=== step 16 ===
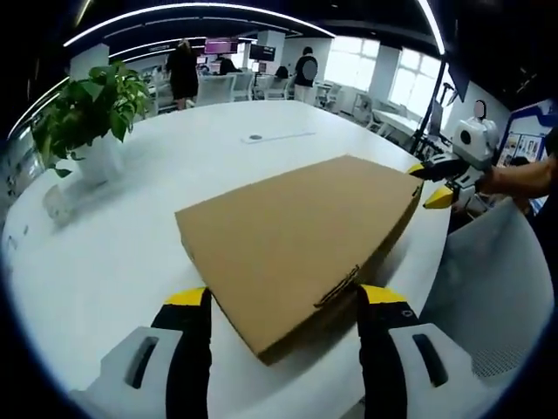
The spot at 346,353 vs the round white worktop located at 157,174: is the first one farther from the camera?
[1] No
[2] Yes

[1] No

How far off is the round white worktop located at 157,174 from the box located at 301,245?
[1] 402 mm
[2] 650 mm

[1] 402 mm

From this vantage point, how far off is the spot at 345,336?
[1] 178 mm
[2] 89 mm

[1] 178 mm

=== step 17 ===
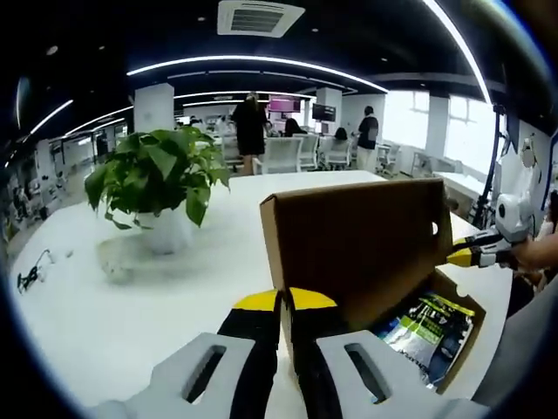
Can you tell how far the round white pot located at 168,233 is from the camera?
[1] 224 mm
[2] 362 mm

[2] 362 mm

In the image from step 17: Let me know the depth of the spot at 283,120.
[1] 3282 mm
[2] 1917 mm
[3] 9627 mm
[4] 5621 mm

[1] 3282 mm

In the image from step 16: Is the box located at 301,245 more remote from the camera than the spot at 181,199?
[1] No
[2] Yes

[1] No

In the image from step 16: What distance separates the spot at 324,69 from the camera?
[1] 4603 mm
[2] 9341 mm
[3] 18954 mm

[1] 4603 mm

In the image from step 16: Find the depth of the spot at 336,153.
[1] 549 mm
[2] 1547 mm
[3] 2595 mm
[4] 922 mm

[1] 549 mm

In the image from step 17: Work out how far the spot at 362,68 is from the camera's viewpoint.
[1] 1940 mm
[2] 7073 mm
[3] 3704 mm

[3] 3704 mm

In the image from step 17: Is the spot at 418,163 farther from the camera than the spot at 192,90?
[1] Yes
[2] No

[2] No

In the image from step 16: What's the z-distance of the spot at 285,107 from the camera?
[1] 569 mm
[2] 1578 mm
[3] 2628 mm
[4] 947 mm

[4] 947 mm

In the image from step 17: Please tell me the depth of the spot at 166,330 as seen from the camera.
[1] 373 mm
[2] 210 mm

[2] 210 mm

